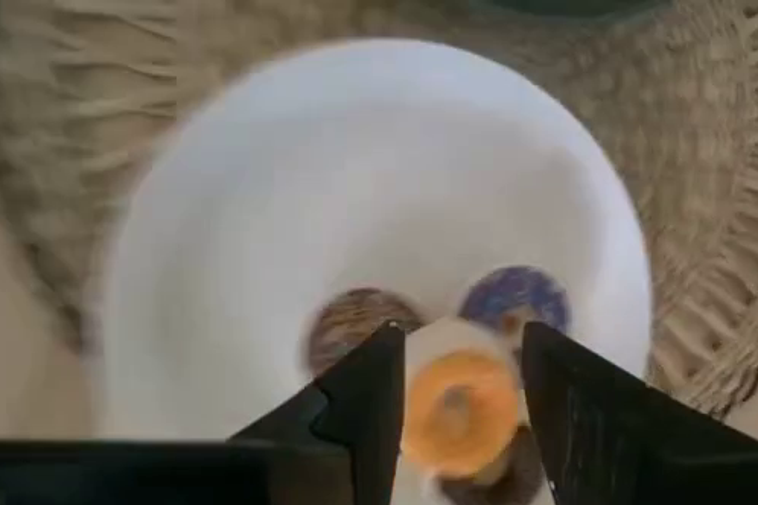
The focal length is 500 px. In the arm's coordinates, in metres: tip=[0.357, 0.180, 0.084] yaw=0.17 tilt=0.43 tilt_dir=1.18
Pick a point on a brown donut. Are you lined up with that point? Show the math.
Brown donut: pixel (347, 323)
Spot straight below the gripper: (415, 328)
Error right in the image ≈ -0.019 m
Error up in the image ≈ -0.001 m
Image right, in the arm's axes = (cos(yaw), sin(yaw)) = (cos(0.17), sin(0.17)) = (0.986, 0.169)
Image up, in the arm's axes = (-sin(yaw), cos(yaw)) = (-0.169, 0.986)
Move = error right × image right + error up × image up = -0.019 × (0.986, 0.169) + (-0.001) × (-0.169, 0.986) = (-0.019, -0.004) m
Goal = tip + move = (0.357, 0.180) + (-0.019, -0.004) = (0.338, 0.176) m
Distance to move = √((-0.019)² + (-0.004)²) = 0.019 m
Lined up (within 0.02 m)? 0.019 < 0.02, so yes
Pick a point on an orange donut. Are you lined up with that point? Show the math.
Orange donut: pixel (458, 411)
Spot straight below the gripper: (415, 328)
Error right in the image ≈ 0.012 m
Error up in the image ≈ -0.025 m
Image right, in the arm's axes = (cos(yaw), sin(yaw)) = (cos(0.17), sin(0.17)) = (0.986, 0.169)
Image up, in the arm's axes = (-sin(yaw), cos(yaw)) = (-0.169, 0.986)
Move = error right × image right + error up × image up = 0.012 × (0.986, 0.169) + (-0.025) × (-0.169, 0.986) = (0.016, -0.023) m
Goal = tip + move = (0.357, 0.180) + (0.016, -0.023) = (0.373, 0.157) m
Distance to move = √(0.016² + (-0.023)²) = 0.028 m
Lined up (within 0.02 m)? 0.028 ≥ 0.02, so no
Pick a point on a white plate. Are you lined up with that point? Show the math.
White plate: pixel (314, 183)
Spot straight below the gripper: (415, 328)
Error right in the image ≈ -0.031 m
Error up in the image ≈ 0.050 m
Image right, in the arm's axes = (cos(yaw), sin(yaw)) = (cos(0.17), sin(0.17)) = (0.986, 0.169)
Image up, in the arm's axes = (-sin(yaw), cos(yaw)) = (-0.169, 0.986)
Move = error right × image right + error up × image up = -0.031 × (0.986, 0.169) + 0.050 × (-0.169, 0.986) = (-0.039, 0.044) m
Goal = tip + move = (0.357, 0.180) + (-0.039, 0.044) = (0.318, 0.224) m
Distance to move = √((-0.039)² + 0.044²) = 0.059 m
Lined up (within 0.02 m)? 0.059 ≥ 0.02, so no
